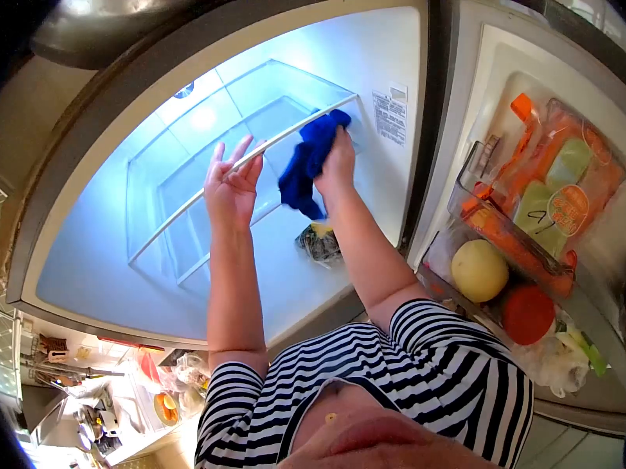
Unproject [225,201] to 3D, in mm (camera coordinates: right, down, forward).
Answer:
(-119, -45, 309)

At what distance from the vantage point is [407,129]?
300 millimetres

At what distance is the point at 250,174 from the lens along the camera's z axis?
13.42 inches

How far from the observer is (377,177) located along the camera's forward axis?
48.1 centimetres

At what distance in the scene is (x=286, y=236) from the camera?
76.6cm

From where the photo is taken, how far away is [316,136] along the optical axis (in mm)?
346

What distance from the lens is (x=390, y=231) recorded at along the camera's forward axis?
0.60 meters

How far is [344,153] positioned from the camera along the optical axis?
0.36m

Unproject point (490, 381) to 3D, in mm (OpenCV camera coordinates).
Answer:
(142, 118, 126)

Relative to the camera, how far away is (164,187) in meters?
0.58

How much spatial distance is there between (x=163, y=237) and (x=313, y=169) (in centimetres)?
37.7

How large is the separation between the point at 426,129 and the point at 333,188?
0.17m

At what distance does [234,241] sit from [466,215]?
11.28 inches

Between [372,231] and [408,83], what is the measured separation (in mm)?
233

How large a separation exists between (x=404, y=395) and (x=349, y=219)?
267 millimetres

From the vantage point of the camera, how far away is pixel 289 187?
413 millimetres

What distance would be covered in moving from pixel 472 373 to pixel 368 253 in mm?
258

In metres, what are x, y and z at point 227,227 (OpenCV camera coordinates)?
(-0.119, -0.011, 0.317)
